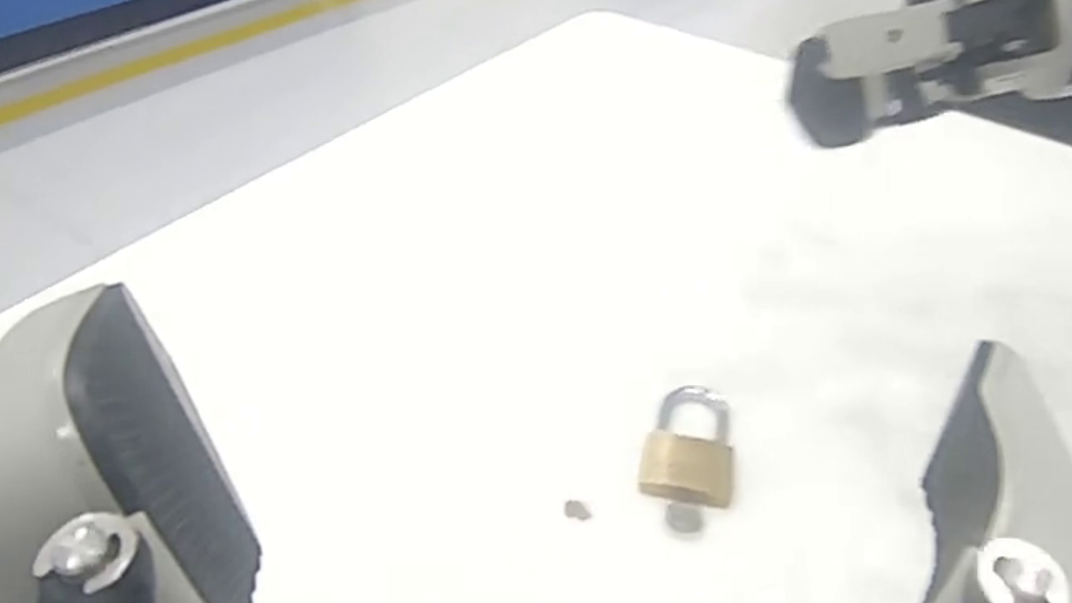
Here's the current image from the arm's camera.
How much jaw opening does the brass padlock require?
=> 1.7in.
